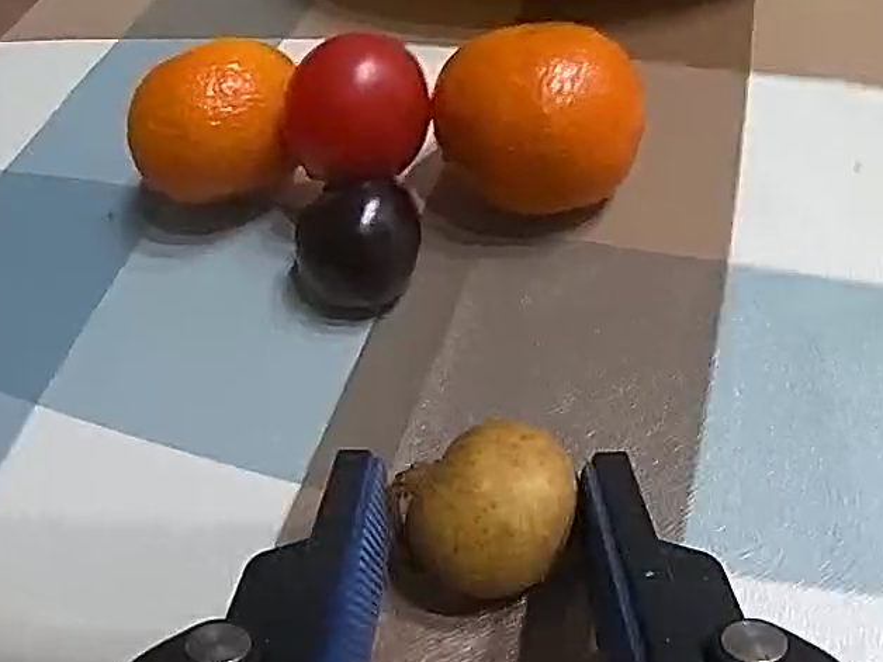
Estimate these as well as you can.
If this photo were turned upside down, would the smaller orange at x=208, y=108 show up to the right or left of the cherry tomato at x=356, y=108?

Right.

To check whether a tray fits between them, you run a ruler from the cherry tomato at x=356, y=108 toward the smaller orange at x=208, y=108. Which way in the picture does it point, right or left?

Left.

